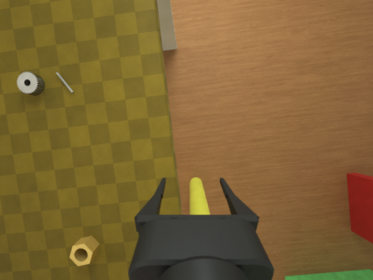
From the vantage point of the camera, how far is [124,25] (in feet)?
0.711

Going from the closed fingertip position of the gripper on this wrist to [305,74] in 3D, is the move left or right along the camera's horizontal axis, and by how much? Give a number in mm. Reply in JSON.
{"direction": "right", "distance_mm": 821}

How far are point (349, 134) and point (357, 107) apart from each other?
0.643ft

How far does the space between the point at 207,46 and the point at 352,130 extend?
1177mm

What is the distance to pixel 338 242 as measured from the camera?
1.021 meters

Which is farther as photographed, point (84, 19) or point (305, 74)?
point (305, 74)

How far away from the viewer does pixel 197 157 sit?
102.4cm

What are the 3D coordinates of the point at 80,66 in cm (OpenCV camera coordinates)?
(-16.5, -11.4, 22.1)

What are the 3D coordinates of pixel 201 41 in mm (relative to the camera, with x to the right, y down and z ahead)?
(100, -693, 994)

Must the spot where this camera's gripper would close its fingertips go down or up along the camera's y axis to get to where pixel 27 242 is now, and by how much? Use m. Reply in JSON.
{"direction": "down", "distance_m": 0.123}

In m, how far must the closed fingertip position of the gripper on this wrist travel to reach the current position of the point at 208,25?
1.189

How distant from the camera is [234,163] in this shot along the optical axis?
1.019 meters

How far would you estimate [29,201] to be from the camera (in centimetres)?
23.1

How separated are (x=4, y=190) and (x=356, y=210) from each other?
167.4cm

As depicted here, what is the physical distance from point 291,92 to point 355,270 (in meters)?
1.363

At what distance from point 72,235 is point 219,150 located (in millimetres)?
899

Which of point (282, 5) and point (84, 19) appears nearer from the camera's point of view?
point (84, 19)

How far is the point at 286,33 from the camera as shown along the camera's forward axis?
97.8 cm

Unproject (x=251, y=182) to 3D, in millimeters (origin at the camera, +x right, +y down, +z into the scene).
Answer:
(473, 305, 1021)

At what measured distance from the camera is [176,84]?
1.009 m

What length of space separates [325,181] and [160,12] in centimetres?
147.9

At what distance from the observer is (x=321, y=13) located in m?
0.967

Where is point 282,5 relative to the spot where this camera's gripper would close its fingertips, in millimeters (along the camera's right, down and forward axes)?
(647, -971, 810)

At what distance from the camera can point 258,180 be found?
3.344 feet
